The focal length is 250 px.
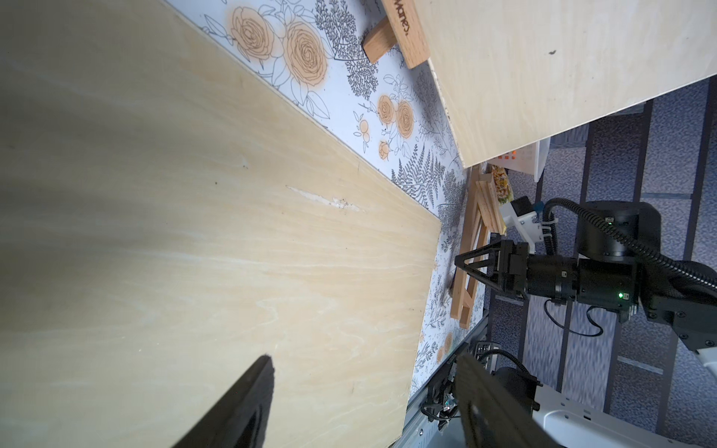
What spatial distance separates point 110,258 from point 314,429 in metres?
0.203

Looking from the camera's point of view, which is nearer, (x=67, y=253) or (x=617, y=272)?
(x=67, y=253)

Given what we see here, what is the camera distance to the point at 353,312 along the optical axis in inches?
9.80

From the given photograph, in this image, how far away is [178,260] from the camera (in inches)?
5.12

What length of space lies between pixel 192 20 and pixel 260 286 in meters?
0.146

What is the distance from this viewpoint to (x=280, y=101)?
169 mm

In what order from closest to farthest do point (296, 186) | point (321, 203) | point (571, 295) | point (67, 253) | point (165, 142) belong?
point (67, 253)
point (165, 142)
point (296, 186)
point (321, 203)
point (571, 295)

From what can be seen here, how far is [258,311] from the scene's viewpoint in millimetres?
169

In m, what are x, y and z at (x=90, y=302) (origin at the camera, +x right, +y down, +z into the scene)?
(-0.115, 0.032, 0.106)

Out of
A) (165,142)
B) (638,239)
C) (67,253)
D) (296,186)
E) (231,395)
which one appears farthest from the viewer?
(638,239)

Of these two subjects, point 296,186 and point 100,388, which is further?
point 296,186

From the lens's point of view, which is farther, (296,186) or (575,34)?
(575,34)

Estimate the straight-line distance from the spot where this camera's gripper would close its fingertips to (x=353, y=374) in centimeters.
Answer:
18.8

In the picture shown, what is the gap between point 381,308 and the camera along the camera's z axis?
0.944 ft

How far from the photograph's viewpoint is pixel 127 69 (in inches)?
4.32

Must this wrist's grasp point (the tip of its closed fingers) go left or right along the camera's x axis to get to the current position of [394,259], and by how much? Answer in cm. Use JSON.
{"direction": "right", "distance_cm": 3.8}

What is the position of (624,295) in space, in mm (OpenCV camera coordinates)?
(296, 77, 284)

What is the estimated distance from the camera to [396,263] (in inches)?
11.97

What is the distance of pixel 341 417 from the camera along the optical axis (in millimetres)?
249

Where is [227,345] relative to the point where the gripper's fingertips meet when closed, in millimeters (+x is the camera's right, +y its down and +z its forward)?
(-82, 20, 59)

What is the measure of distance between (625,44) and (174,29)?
334mm

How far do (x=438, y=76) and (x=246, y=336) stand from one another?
26.1 centimetres

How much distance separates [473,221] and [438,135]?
18.3 centimetres

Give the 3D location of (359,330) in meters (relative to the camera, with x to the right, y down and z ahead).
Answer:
(-0.003, 0.103, 0.258)

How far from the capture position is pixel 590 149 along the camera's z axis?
24.42 inches

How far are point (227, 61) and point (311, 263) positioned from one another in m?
0.134

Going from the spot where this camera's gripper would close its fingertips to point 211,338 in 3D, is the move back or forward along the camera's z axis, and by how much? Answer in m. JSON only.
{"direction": "forward", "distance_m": 0.051}
